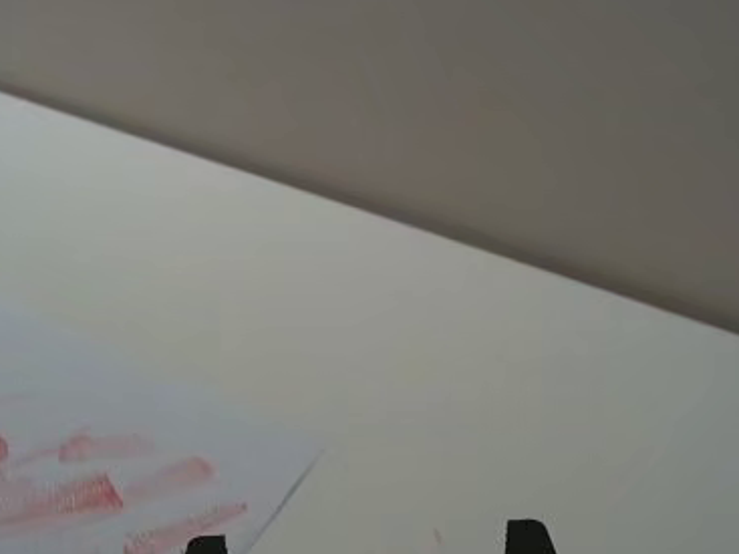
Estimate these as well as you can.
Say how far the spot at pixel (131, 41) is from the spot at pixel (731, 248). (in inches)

12.5 inches

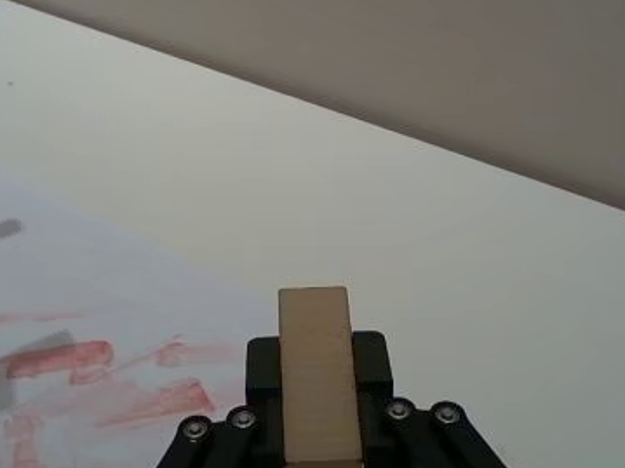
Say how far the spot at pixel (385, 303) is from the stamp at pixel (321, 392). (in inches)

6.4 inches

